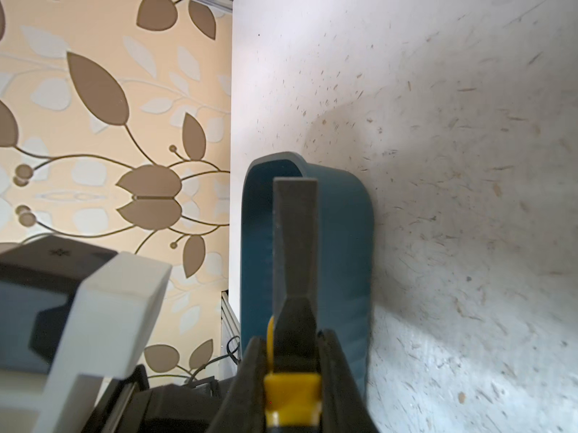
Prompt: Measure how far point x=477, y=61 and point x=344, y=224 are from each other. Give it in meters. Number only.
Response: 0.106

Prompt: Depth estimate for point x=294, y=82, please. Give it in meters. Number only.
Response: 0.285

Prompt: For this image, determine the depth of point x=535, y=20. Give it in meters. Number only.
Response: 0.102

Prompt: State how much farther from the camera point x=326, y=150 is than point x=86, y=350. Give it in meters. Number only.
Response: 0.163

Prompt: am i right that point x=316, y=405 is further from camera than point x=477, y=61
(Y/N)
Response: N.

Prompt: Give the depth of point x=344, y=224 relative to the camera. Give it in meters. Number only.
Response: 0.160

